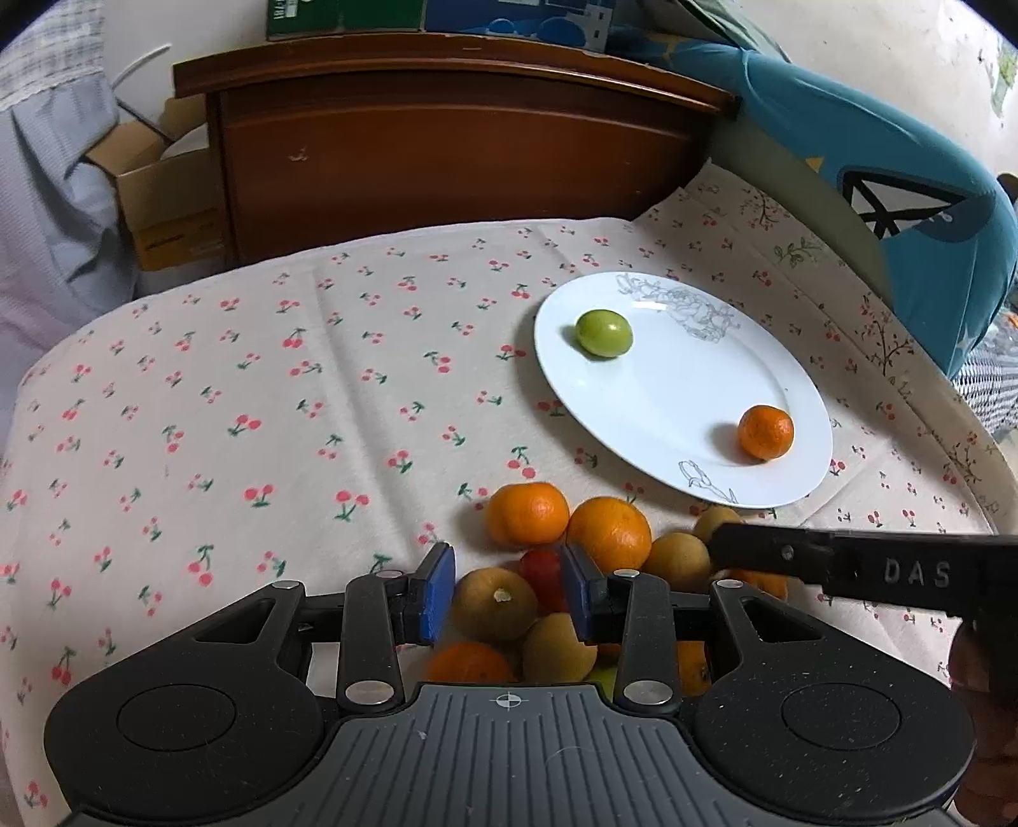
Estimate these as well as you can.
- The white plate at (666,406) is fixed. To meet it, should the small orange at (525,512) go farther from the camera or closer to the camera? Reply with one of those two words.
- Farther.
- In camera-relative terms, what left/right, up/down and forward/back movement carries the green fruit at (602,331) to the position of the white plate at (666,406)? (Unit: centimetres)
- 3.6cm right, 4.2cm down, 0.3cm back.
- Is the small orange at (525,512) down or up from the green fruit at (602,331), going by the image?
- Down.
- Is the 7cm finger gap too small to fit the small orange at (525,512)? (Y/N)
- N.
